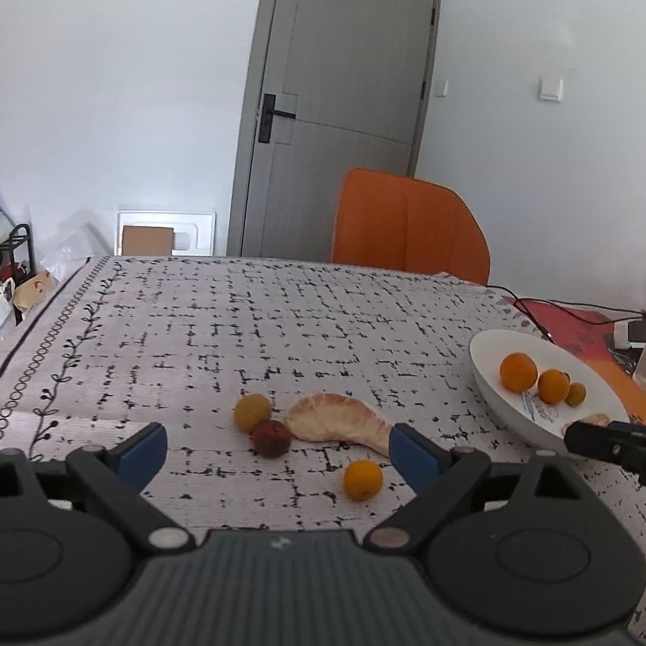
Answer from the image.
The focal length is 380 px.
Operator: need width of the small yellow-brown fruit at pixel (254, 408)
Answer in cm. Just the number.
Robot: 3
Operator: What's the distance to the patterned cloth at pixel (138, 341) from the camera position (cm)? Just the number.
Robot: 33
